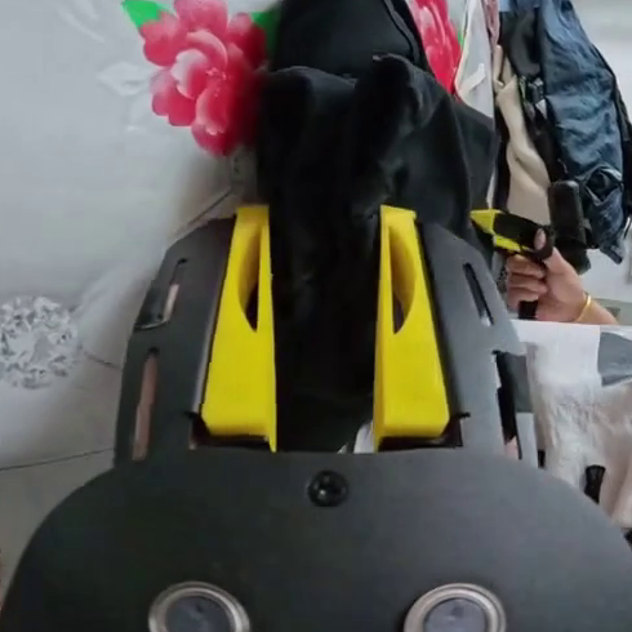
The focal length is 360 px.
[request] How far from the camera would you say point column 115, row 230 is? A rough figure will do.
[reply] approx. 12 cm
[request] From the camera, how far is point column 67, row 170? A rough figure will do.
[reply] approx. 10 cm
[request] Am I right that point column 38, row 292 is closer to the camera than point column 588, row 17, or not?
[reply] yes
